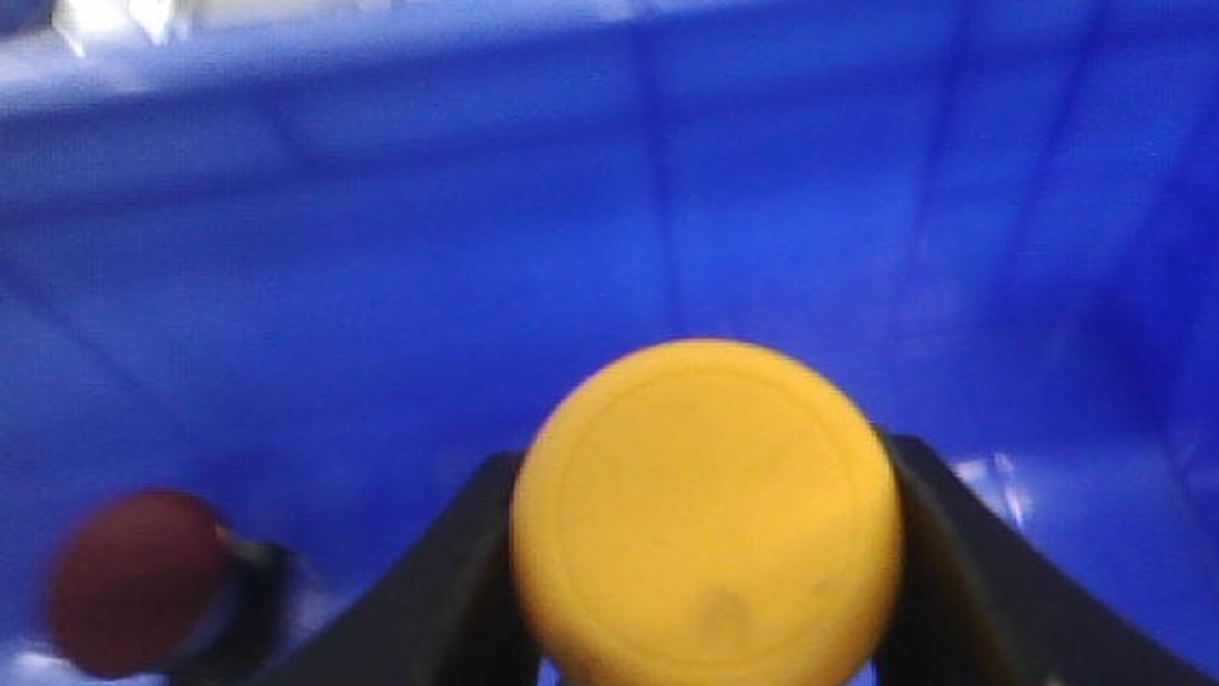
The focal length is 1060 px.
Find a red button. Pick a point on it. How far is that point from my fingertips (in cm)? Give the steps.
Where the fingertips would meet: pixel (710, 525), depth ~ 11.7 cm
Red button: pixel (130, 585), depth ~ 22.6 cm
Forward = object depth - fingertip depth = 22.6 - 11.7 = 10.9 cm
Right of the fingertips ~ -12.0 cm
Down from the fingertips ~ 4.2 cm
Distance = sqrt(forward**2 + right**2 + down**2) = sqrt(10.9**2 + (-12.0)**2 + 4.2**2) = 16.7 cm
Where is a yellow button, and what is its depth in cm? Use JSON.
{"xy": [710, 497], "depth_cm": 10.4}
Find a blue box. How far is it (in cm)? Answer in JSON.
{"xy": [650, 154], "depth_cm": 23.2}
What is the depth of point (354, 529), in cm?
30.5
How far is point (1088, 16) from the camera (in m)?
0.223
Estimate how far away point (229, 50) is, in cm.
19.8
